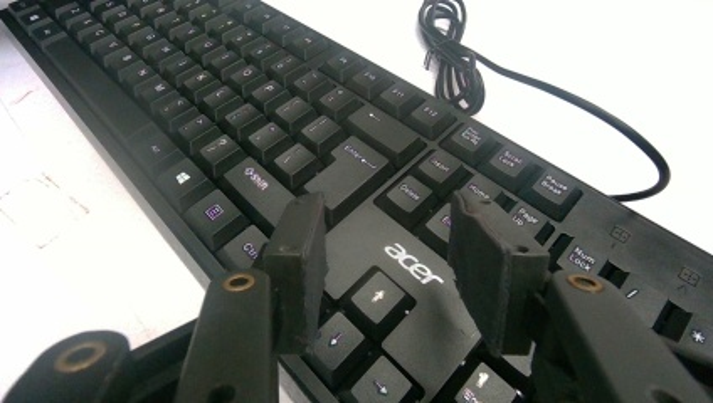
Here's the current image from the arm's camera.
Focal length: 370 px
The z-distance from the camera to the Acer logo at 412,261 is 128 mm.
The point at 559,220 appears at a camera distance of 135 mm.
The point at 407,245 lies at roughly 132 mm from the camera.
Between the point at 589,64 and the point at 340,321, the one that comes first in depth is the point at 340,321.
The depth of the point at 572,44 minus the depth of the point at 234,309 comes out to 173 mm.
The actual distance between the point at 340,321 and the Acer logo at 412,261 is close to 33 mm.
